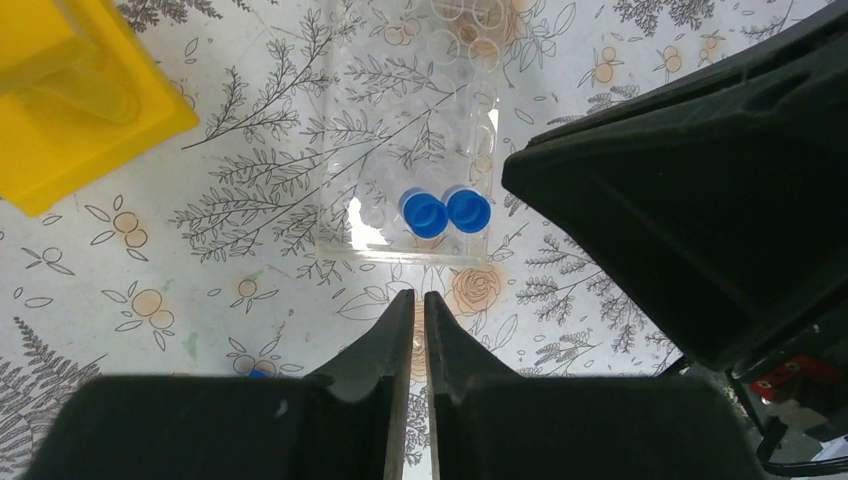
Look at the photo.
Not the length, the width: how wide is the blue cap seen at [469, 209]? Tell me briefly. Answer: About 14 millimeters, judging by the image.
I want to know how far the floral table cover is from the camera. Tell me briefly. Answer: About 193 millimeters.
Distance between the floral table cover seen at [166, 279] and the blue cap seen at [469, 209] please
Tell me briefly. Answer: Roughly 146 millimeters.
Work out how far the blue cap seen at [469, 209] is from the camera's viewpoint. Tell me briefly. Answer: The camera is 137 millimeters from the blue cap seen at [469, 209].
